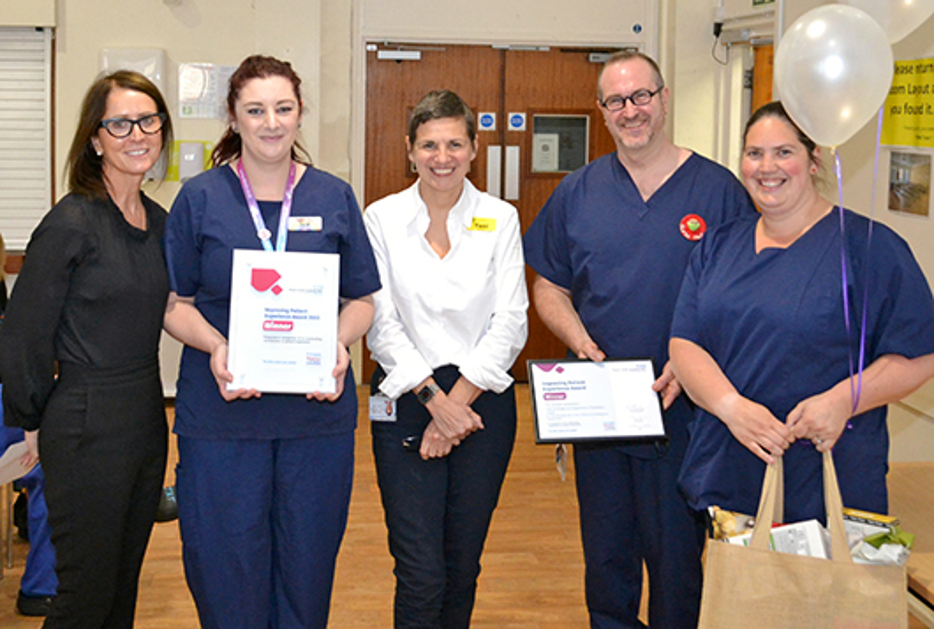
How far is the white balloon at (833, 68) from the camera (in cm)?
191.9
